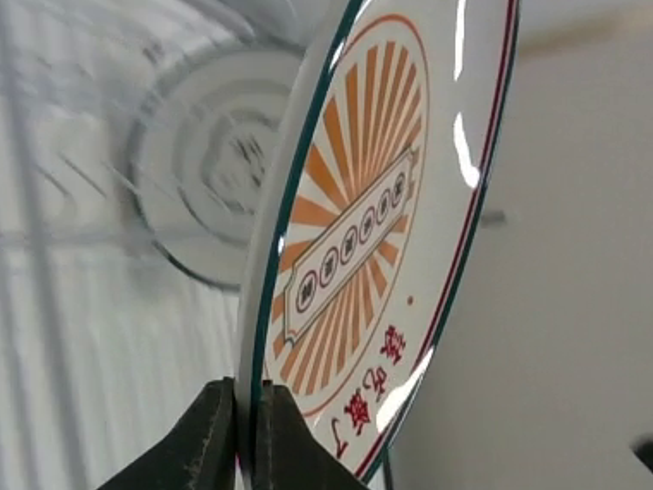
<question>depth from camera for the spot at pixel (7, 435)
In cm, please.</question>
<answer>35.7 cm</answer>
<question>closest to cam between the spot at pixel (394, 217) and the spot at pixel (454, 423)?</question>
<answer>The spot at pixel (394, 217)</answer>
<question>Can you tell how far the spot at pixel (7, 251) is from the camera (cm)?</question>
<answer>38.1 cm</answer>
<question>Distance of the spot at pixel (219, 442) from the lens (cm)?</question>
<answer>10.0 cm</answer>
<question>Estimate the distance between the camera and the spot at pixel (614, 373). In cm, please.</question>
<answer>99.0 cm</answer>
<question>Taking depth into account, what's the distance between the spot at pixel (7, 435) and the spot at pixel (219, 442) (cm)?</question>
<answer>31.4 cm</answer>
<question>What's the depth to the spot at pixel (602, 165) (cm)?</question>
<answer>102.5 cm</answer>
